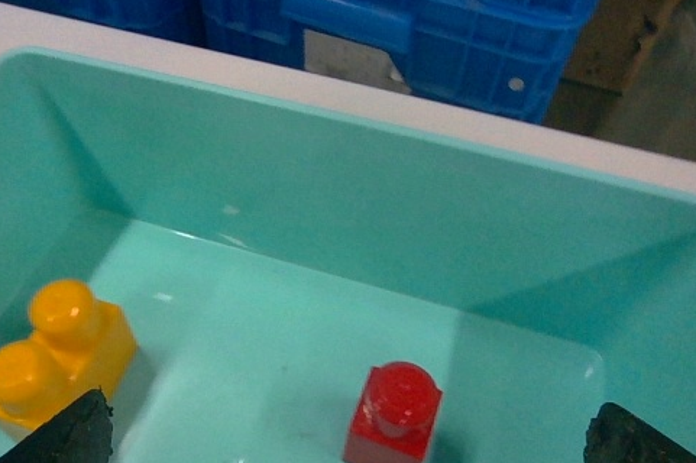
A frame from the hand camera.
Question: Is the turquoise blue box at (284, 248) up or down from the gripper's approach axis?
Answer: Down.

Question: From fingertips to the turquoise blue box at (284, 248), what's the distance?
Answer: Roughly 215 mm.

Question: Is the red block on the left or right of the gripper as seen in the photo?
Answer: Right.

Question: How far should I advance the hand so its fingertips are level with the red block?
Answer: Roughly 84 mm.

